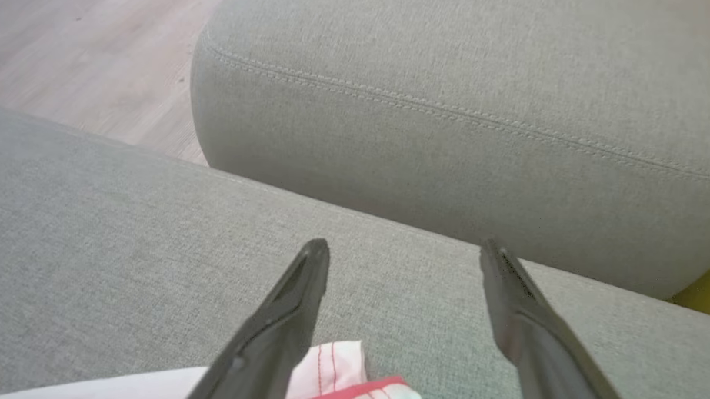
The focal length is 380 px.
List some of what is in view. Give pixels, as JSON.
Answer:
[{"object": "striped hem", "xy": [359, 389]}]

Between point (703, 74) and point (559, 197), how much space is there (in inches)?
6.95

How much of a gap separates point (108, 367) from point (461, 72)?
0.30m

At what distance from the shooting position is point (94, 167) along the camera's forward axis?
0.796 feet

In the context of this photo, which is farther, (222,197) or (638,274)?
(638,274)

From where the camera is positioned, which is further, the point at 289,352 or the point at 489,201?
the point at 489,201

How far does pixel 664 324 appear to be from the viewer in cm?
17.0

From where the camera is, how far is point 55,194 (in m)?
0.23

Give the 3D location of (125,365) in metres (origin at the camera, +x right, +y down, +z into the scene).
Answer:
(-0.092, 0.067, 0.158)

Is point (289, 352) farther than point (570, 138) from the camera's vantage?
No

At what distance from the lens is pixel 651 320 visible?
0.17m

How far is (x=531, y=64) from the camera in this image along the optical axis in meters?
0.31

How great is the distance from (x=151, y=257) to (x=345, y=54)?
231 millimetres

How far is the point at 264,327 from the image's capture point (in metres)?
0.08

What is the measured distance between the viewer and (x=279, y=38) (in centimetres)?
35.9

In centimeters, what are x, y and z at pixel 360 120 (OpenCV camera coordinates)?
(0.5, -6.9, 34.0)

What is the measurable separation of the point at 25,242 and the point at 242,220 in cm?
10.4

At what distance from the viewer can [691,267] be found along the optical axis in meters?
0.31
